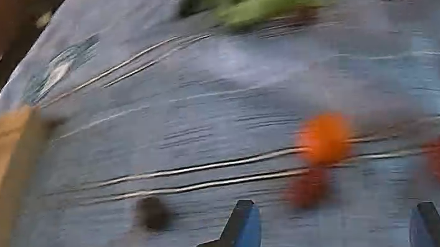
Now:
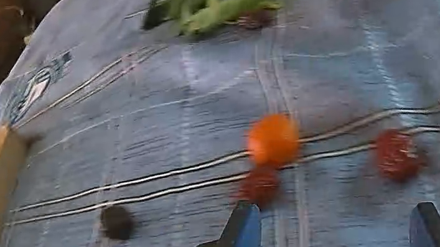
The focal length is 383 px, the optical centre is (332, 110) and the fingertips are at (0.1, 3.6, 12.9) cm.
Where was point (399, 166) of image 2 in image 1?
out of view
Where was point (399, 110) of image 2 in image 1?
out of view
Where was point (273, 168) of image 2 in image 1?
[321, 166]
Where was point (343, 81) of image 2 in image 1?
[390, 84]
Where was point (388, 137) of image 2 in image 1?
[437, 142]
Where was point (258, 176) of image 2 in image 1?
[309, 174]
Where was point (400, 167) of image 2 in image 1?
out of view
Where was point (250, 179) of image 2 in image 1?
[302, 176]
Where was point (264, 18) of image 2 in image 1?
[306, 16]
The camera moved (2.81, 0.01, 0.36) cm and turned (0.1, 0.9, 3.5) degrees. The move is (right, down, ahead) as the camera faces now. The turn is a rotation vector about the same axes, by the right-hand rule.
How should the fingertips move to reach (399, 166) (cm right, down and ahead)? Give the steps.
In image 1: out of view, so can't triangulate
Estimated depth ≈ 19.5 cm
Right of the camera = (x - centre x) × depth / focal length = (399 - 332) × 19.5 / 383 = 3.4 cm
Down from the camera = (y - centre y) × depth / focal length = (166 - 110) × 19.5 / 383 = 2.9 cm
Offset = (right, down, depth) - fingertips = (3.4, 2.9, 19.5) - (0.1, 3.6, 12.9) = (3.3, -0.7, 6.6) cm
Would closing now pinch that exact spot? no
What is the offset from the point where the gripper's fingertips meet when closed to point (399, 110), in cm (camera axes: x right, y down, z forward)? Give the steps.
In image 1: out of view, so can't triangulate
Estimated depth ≈ 22.6 cm
Right of the camera = (x - centre x) × depth / focal length = (399 - 332) × 22.6 / 383 = 4.0 cm
Down from the camera = (y - centre y) × depth / focal length = (110 - 110) × 22.6 / 383 = 0.0 cm
Offset = (right, down, depth) - fingertips = (4.0, 0.0, 22.6) - (0.1, 3.6, 12.9) = (3.9, -3.6, 9.7) cm
Would closing now pinch that exact spot? no
